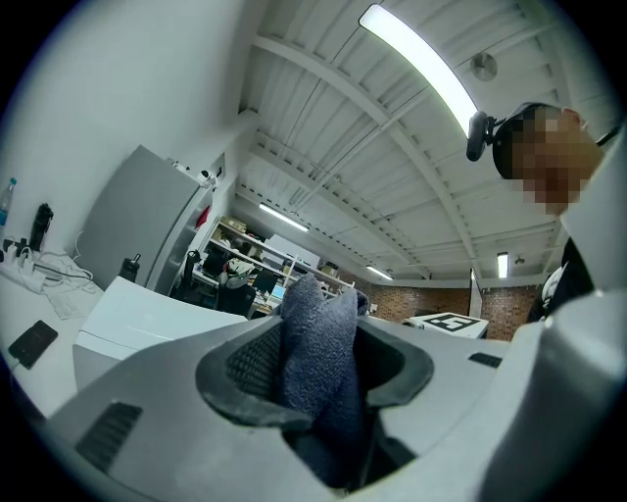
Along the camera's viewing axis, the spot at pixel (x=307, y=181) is 231 cm out.
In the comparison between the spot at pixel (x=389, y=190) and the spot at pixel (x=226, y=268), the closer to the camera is the spot at pixel (x=226, y=268).
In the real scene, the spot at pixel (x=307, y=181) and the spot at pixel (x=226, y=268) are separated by 176 cm, point to point.
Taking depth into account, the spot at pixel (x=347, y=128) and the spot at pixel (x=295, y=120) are 65 cm apart.
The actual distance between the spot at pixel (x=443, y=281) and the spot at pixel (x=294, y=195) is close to 468 cm.
